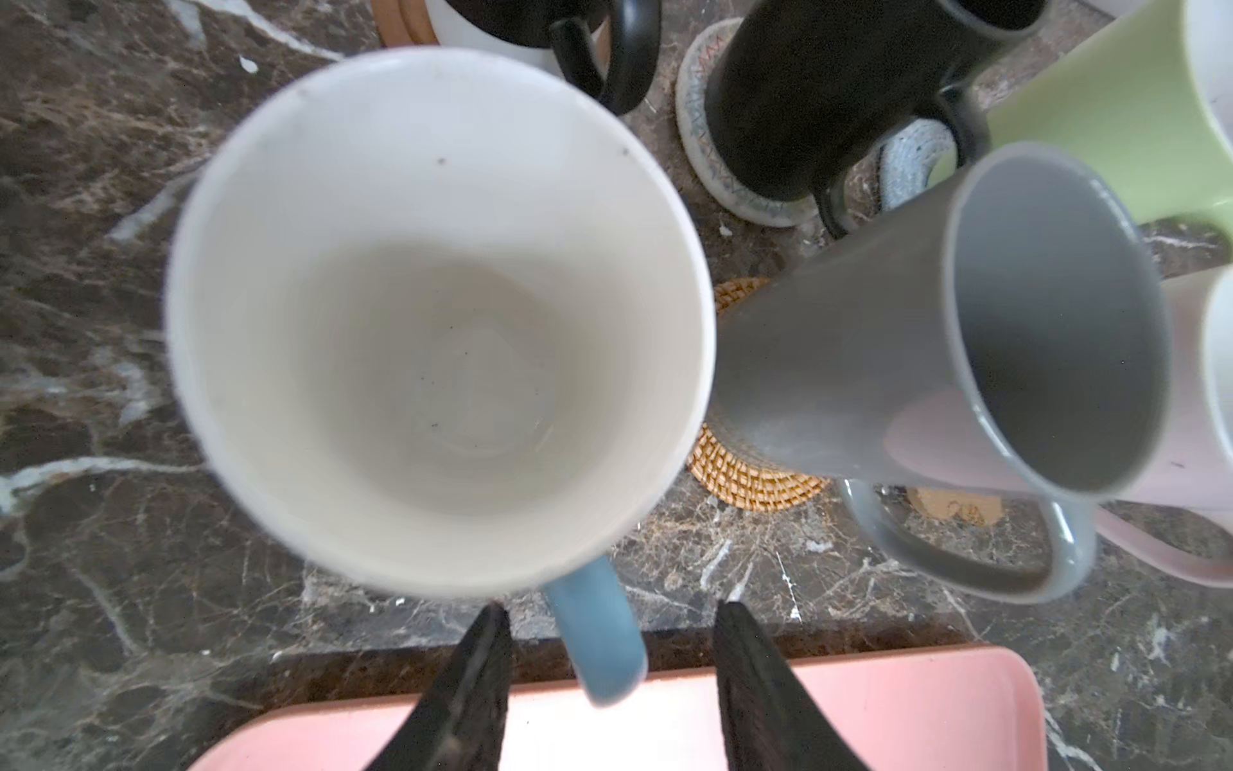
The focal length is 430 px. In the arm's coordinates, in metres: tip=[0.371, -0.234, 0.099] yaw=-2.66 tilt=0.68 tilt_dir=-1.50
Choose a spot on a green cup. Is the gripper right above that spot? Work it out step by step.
Green cup: at (1100, 121)
Where the gripper would land: (607, 636)
Gap right in the image ≈ 0.208 m
Gap up in the image ≈ 0.161 m
Image right, in the arm's axes = (cos(yaw), sin(yaw)) = (cos(-2.66), sin(-2.66)) = (-0.886, -0.463)
Image up, in the arm's axes = (-sin(yaw), cos(yaw)) = (0.463, -0.886)
Move = gap right × image right + gap up × image up = 0.208 × (-0.886, -0.463) + 0.161 × (0.463, -0.886) = (-0.110, -0.239) m
Goal = tip + move = (0.371, -0.234) + (-0.110, -0.239) = (0.261, -0.473) m
Length of the move = √((-0.110)² + (-0.239)²) = 0.263 m
Lined up (within 0.02 m)? 0.263 ≥ 0.02, so no
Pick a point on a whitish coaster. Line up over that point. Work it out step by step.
Whitish coaster: at (700, 133)
Where the gripper would land: (607, 636)
Gap right in the image ≈ 0.073 m
Gap up in the image ≈ 0.182 m
Image right, in the arm's axes = (cos(yaw), sin(yaw)) = (cos(-2.66), sin(-2.66)) = (-0.886, -0.463)
Image up, in the arm's axes = (-sin(yaw), cos(yaw)) = (0.463, -0.886)
Move = gap right × image right + gap up × image up = 0.073 × (-0.886, -0.463) + 0.182 × (0.463, -0.886) = (0.020, -0.195) m
Goal = tip + move = (0.371, -0.234) + (0.020, -0.195) = (0.391, -0.429) m
Length of the move = √(0.020² + (-0.195)²) = 0.196 m
Lined up before the move (within 0.02 m)? 0.196 ≥ 0.02, so no
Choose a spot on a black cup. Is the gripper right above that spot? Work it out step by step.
Black cup: at (821, 100)
Where the gripper would land: (607, 636)
Gap right in the image ≈ 0.094 m
Gap up in the image ≈ 0.162 m
Image right, in the arm's axes = (cos(yaw), sin(yaw)) = (cos(-2.66), sin(-2.66)) = (-0.886, -0.463)
Image up, in the arm's axes = (-sin(yaw), cos(yaw)) = (0.463, -0.886)
Move = gap right × image right + gap up × image up = 0.094 × (-0.886, -0.463) + 0.162 × (0.463, -0.886) = (-0.008, -0.187) m
Goal = tip + move = (0.371, -0.234) + (-0.008, -0.187) = (0.363, -0.421) m
Length of the move = √((-0.008)² + (-0.187)²) = 0.187 m
Lined up (within 0.02 m)? 0.187 ≥ 0.02, so no
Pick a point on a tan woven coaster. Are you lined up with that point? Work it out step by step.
Tan woven coaster: at (747, 477)
Where the gripper would land: (607, 636)
Gap right in the image ≈ 0.095 m
Gap up in the image ≈ 0.027 m
Image right, in the arm's axes = (cos(yaw), sin(yaw)) = (cos(-2.66), sin(-2.66)) = (-0.886, -0.463)
Image up, in the arm's axes = (-sin(yaw), cos(yaw)) = (0.463, -0.886)
Move = gap right × image right + gap up × image up = 0.095 × (-0.886, -0.463) + 0.027 × (0.463, -0.886) = (-0.072, -0.068) m
Goal = tip + move = (0.371, -0.234) + (-0.072, -0.068) = (0.299, -0.302) m
Length of the move = √((-0.072)² + (-0.068)²) = 0.099 m
Lined up (within 0.02 m)? 0.099 ≥ 0.02, so no
